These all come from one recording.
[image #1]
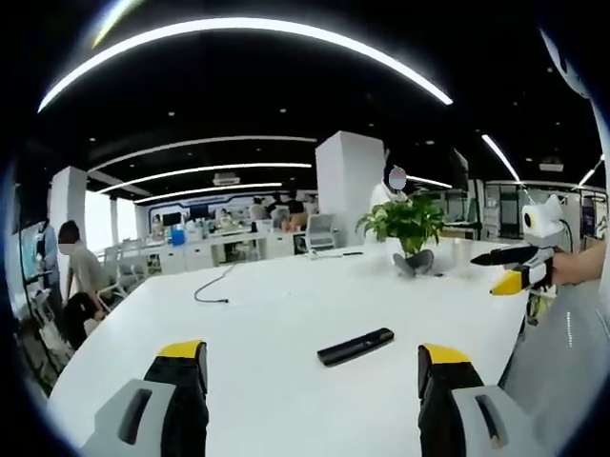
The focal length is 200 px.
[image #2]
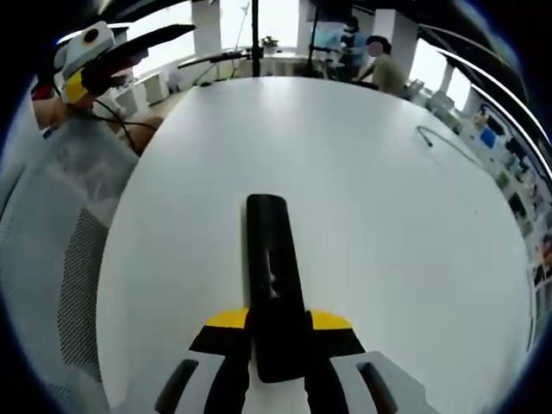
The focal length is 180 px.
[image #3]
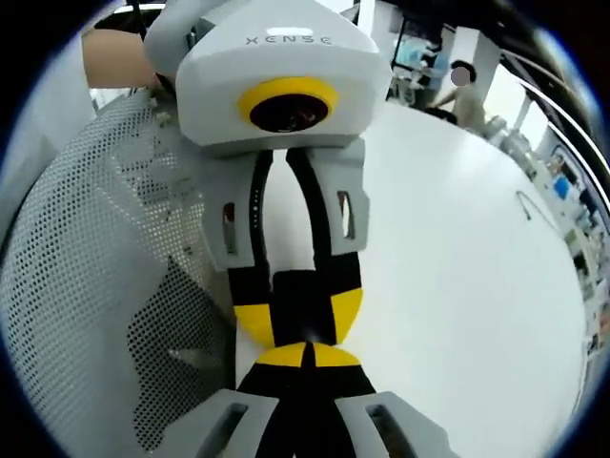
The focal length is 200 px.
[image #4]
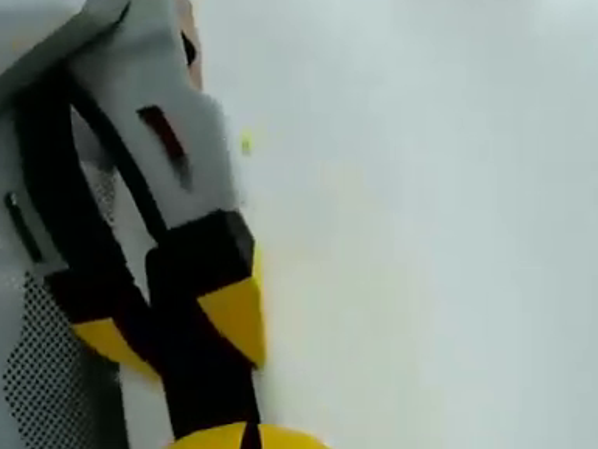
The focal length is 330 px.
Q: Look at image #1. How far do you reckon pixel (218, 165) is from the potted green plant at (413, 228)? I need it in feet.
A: I'd say 16 feet.
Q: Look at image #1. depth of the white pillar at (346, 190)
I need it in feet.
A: Close to 10 feet.
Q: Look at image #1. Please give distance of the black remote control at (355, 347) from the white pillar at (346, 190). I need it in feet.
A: Approximately 10 feet.
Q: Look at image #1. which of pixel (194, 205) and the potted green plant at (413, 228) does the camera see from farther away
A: Pixel (194, 205) sits farther back.
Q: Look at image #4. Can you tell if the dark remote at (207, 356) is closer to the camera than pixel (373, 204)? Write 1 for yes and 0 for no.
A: 1
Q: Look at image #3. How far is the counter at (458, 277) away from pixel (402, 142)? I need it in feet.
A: Around 1 foot.
